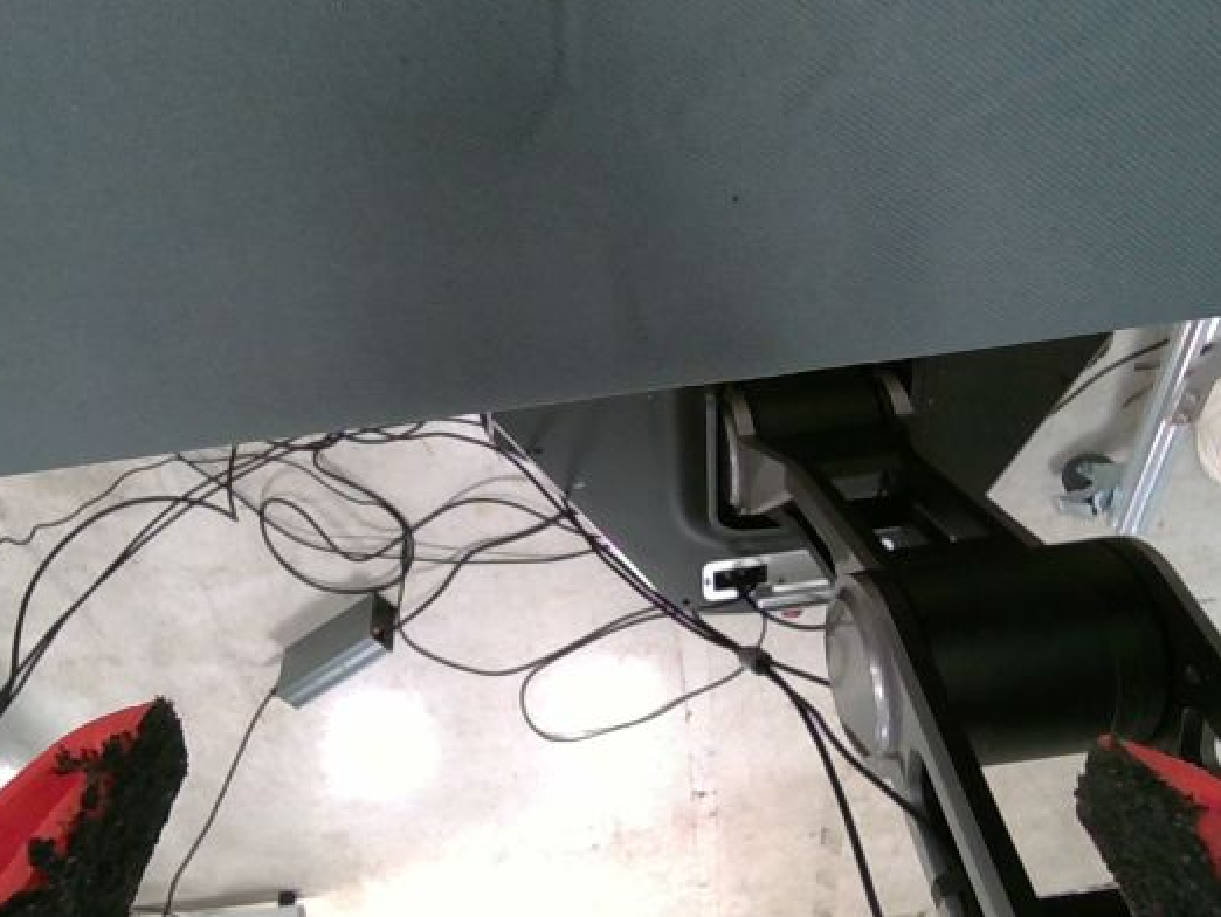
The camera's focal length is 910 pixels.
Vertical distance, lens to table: 7.2 inches
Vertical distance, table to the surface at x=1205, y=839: 5.6 inches
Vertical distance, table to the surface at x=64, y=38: 0.0 inches
